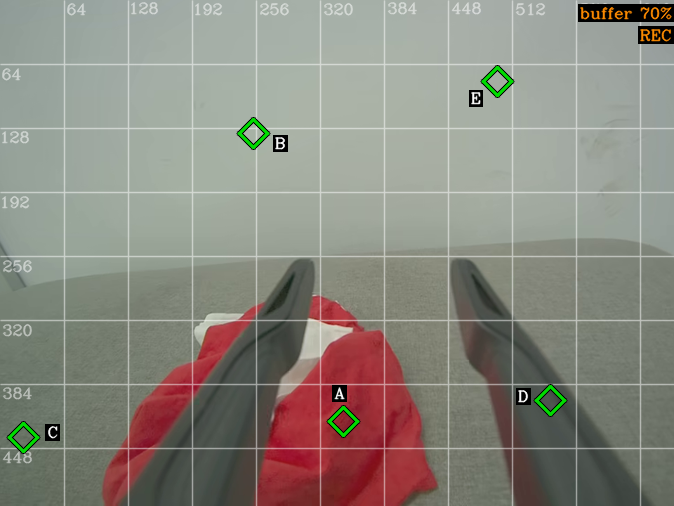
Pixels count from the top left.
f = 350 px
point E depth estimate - 54.9 cm.
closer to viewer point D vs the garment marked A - Point D.
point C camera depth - 29.9 cm.
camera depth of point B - 67.3 cm.
